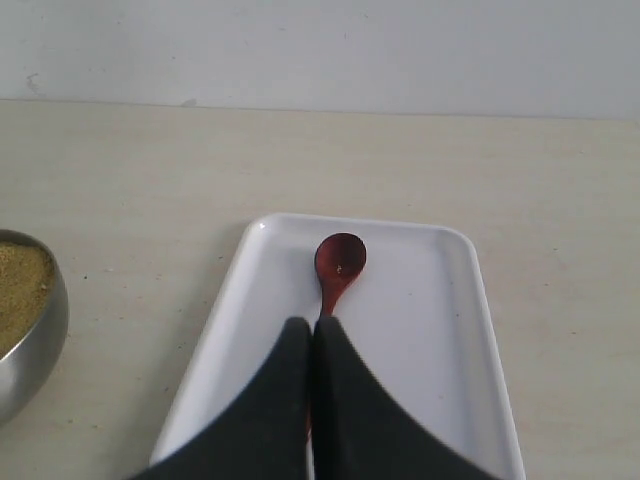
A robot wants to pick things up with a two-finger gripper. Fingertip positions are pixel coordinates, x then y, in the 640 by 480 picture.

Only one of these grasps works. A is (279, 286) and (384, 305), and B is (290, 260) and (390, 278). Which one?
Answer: B

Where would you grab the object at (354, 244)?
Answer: [[302, 265], [377, 273]]

